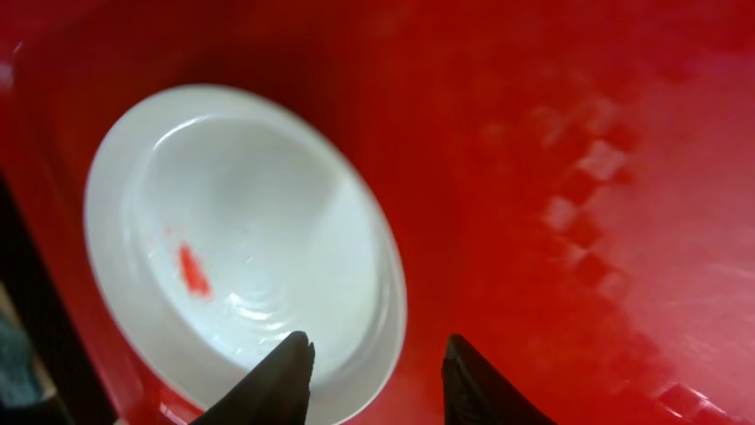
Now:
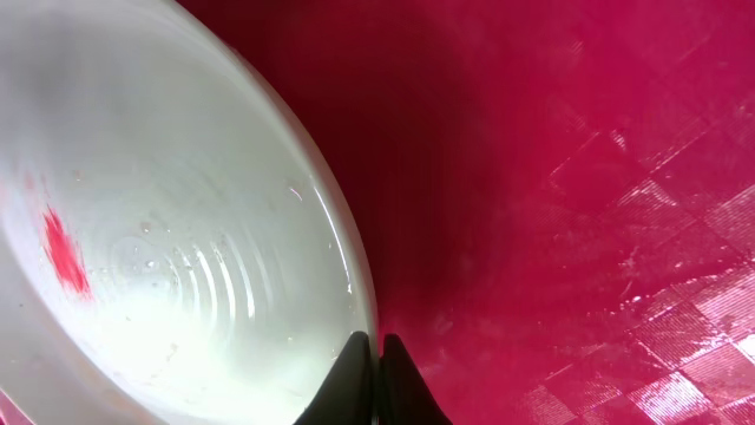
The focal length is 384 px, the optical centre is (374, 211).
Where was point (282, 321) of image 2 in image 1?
[299, 280]
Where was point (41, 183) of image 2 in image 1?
[150, 225]
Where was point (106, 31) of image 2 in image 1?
[190, 135]
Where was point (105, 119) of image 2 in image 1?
[190, 181]
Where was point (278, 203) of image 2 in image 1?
[289, 210]
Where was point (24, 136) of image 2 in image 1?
[140, 198]
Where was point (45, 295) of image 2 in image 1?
[151, 298]
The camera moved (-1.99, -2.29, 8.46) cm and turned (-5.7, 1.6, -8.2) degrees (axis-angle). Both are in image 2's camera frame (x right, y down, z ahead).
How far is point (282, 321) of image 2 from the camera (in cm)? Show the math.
Same point in image 1: (299, 280)
Lens distortion: small
Without the rotation = (299, 280) rotated by (5.7, -1.6, 8.2) degrees = (282, 230)
Disparity in y = 230 − 321 = -91 px
Pixels from centre = 230 − 211 = 19 px
Depth = (focal length × move down − pixels from centre × move ahead) / disparity = (384 × (-2.29) − 19 × 8.46) / (-91) = (-879.36 − 160.74) / (-91) = -1040.1 / (-91) = 11.4 cm
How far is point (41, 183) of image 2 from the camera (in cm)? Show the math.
Same point in image 1: (150, 225)
Lens distortion: small
Without the rotation = (150, 225) rotated by (5.7, -1.6, 8.2) degrees = (137, 153)
Disparity in x = 137 − 41 = 96 px
Pixels from centre = 137 − 374 = -237 px
Depth = (focal length × move right − pixels from centre × move ahead) / disparity = (384 × (-1.99) − (-237) × 8.46) / 96 = (-764.16 − (-2005.02)) / 96 = 1240.86 / 96 = 12.9 cm
